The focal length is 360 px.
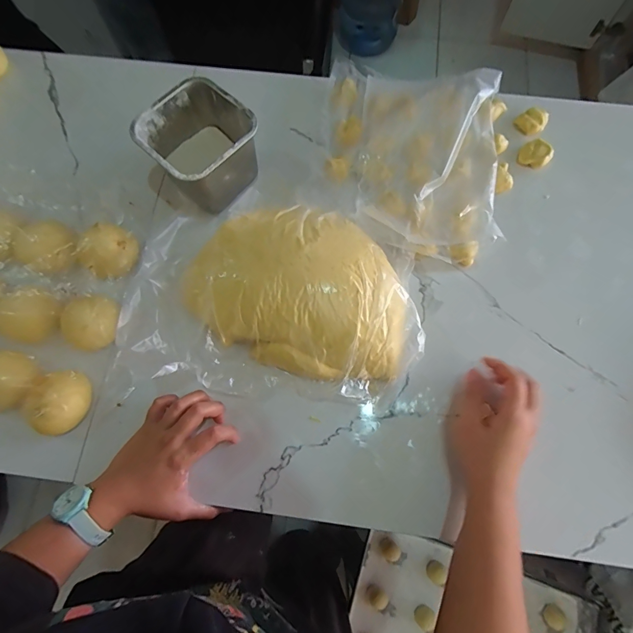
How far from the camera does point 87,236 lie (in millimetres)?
436

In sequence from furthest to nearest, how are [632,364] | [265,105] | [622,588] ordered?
[622,588], [265,105], [632,364]

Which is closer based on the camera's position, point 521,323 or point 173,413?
point 173,413

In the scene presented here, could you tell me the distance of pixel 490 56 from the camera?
5.129 ft

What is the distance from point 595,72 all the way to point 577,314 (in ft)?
5.42

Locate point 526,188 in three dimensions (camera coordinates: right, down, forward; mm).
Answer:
(278, -170, 475)

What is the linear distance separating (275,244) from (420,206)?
0.617 feet

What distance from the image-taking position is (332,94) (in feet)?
1.65

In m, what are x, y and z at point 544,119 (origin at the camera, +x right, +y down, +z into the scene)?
(0.311, -0.268, 0.488)

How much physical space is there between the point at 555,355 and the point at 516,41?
1723mm

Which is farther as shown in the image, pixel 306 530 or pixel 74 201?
pixel 306 530

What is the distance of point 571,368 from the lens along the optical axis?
410mm

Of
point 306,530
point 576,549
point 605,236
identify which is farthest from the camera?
point 306,530

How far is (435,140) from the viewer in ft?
1.53

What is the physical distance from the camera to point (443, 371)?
1.340 feet

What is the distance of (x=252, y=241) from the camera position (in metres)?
0.40

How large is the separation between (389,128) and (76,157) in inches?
19.23

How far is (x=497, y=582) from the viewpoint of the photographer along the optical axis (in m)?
0.29

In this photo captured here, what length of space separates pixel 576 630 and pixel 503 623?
0.53 metres

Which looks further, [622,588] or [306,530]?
[306,530]

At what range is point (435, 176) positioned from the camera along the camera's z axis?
18.05 inches

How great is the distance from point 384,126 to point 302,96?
0.13 m

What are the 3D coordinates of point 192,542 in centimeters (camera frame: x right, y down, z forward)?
(-17.9, 32.6, 51.7)
